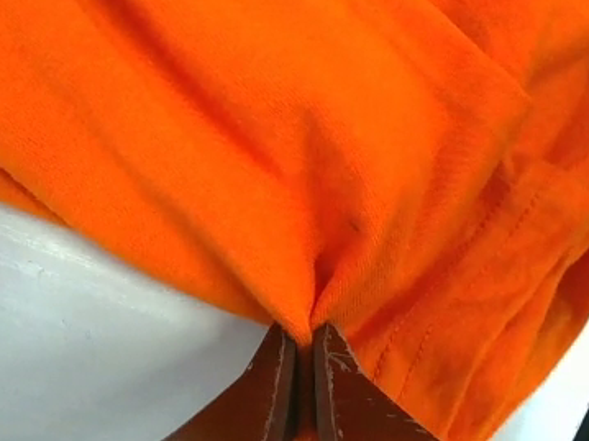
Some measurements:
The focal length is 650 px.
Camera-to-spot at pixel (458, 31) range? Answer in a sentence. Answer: The camera is 15.0 centimetres from the spot at pixel (458, 31).
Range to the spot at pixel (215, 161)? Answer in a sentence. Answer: I'd estimate 13.1 centimetres.
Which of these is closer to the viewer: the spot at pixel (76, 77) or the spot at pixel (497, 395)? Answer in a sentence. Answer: The spot at pixel (76, 77) is closer to the camera.
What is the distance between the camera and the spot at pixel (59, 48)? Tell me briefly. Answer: 11.8 centimetres, roughly.
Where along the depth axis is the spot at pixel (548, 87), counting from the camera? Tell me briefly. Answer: 17.0 centimetres from the camera.
